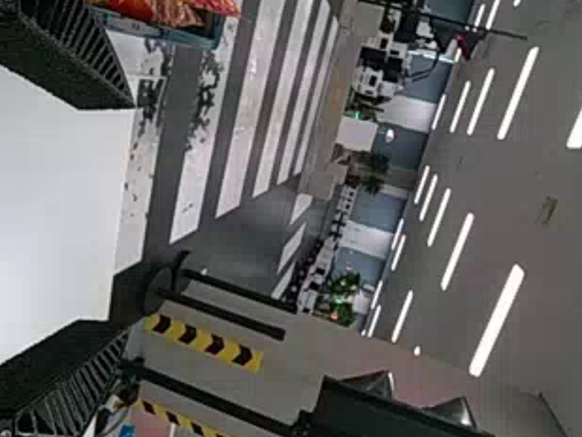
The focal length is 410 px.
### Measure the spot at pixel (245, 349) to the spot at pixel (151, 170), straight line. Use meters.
Approx. 1.229 m

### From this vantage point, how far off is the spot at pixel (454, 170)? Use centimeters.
Approx. 849.0 cm

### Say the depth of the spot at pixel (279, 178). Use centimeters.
Approx. 520.2 cm

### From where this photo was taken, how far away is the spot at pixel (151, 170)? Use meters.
Approx. 2.160 m

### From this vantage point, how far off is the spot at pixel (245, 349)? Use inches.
Approx. 100.0 in

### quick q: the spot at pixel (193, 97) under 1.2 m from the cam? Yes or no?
No

